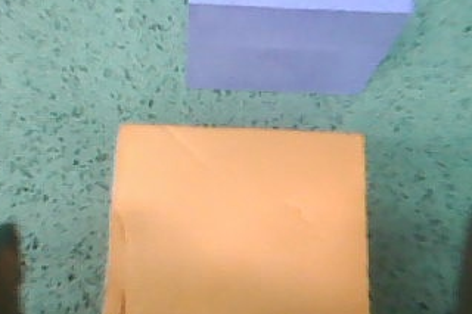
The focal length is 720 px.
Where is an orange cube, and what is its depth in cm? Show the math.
Location: (239, 267)
Endpoints: (110, 251), (366, 258)
Apparent size = √((366 − 110)² + (258 − 251)²) = 256 px
True size ≈ 6.1 cm
Depth = focal length × true size ÷ apparent size = 720 × 6.1 ÷ 256 = 17.2 cm
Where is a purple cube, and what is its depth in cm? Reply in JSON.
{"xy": [301, 2], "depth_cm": 19.5}
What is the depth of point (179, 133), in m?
0.18
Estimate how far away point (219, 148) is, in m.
0.18
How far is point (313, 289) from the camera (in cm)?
16.9
